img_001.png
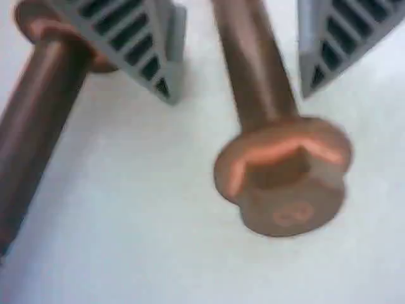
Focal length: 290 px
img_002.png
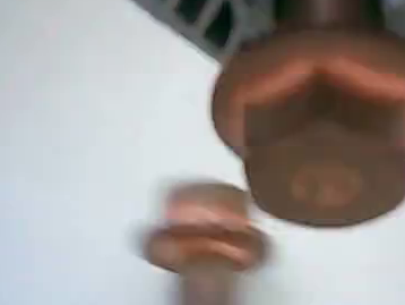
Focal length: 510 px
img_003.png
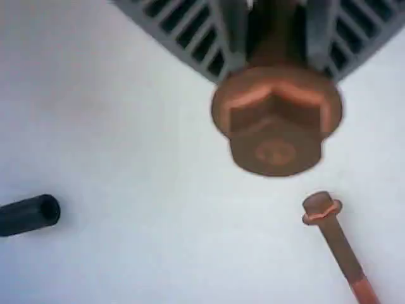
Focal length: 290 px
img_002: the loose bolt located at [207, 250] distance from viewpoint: 203 mm
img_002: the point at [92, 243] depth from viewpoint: 208 mm
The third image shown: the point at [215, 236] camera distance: 279 mm
